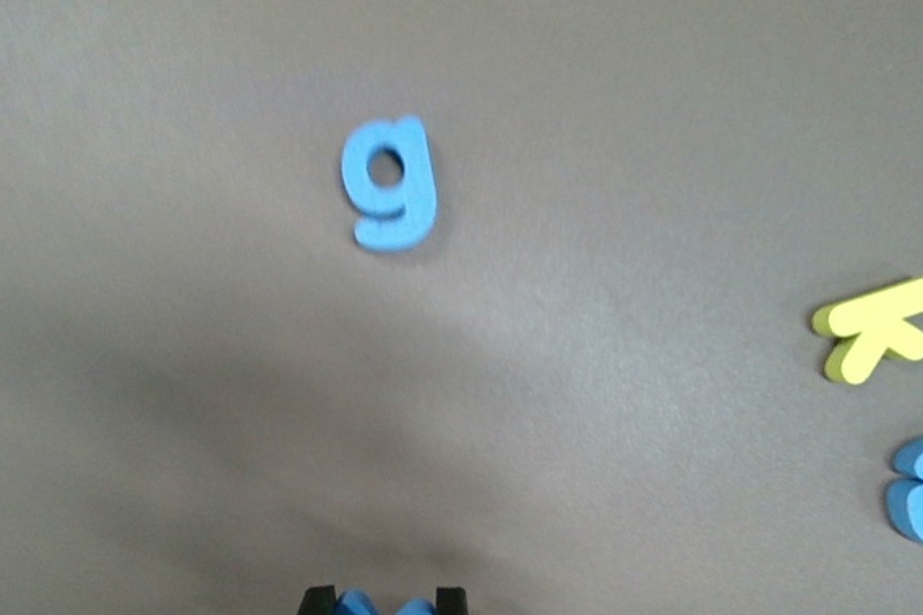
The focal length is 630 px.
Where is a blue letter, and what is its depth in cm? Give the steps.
Position in the image: (399, 211)
Endpoints: (378, 120), (400, 248)
Size in the image = √((400 - 378)² + (248 - 120)²) = 130 px
True size ≈ 3.4 cm
Depth = focal length · true size / size in the image = 630 · 3.4 / 130 = 16.5 cm
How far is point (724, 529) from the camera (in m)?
0.176
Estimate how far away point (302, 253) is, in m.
0.172
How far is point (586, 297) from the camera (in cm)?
17.2
